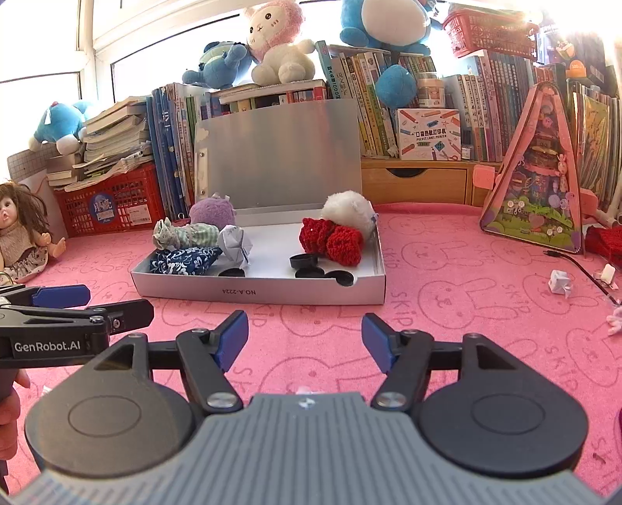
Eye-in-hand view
what depth is the spot at pixel (106, 89) at
Reply in plain English. -> It's 0.670 meters away.
delta depth the spot at pixel (160, 210) vs the spot at pixel (450, 269)? Reply in plain English. -> Around 0.237 meters, I think.
Please tell me the depth of the spot at pixel (375, 411) as seen from the camera. Reply in plain English. -> I'd estimate 0.052 meters.
What's the range from the camera to the spot at pixel (386, 216)? Reply in plain English. -> 0.488 meters or so.
Of the spot at pixel (332, 329) and the spot at pixel (341, 168), which lies nearer to the camera? Reply in plain English. -> The spot at pixel (332, 329) is the nearer one.
